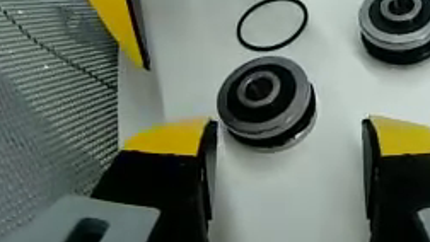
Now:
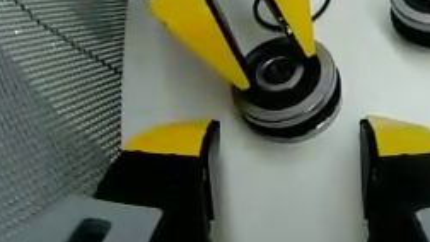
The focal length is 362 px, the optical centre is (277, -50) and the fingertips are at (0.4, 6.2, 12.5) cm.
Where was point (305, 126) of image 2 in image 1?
[284, 137]
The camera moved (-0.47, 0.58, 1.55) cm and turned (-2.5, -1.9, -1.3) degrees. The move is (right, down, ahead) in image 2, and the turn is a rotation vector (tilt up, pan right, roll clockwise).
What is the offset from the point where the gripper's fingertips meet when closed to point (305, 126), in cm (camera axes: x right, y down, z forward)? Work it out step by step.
Match in image 1: (284, 137)
Lens distortion: too large to triangulate
Depth by eye ~ 12.0 cm
Right of the camera ~ 1.0 cm
Down from the camera ~ 6.4 cm
From the fingertips = (right, down, depth) - fingertips = (1.0, 6.4, 12.0) - (0.4, 6.2, 12.5) = (0.6, 0.2, -0.5) cm
Between the fingers? yes
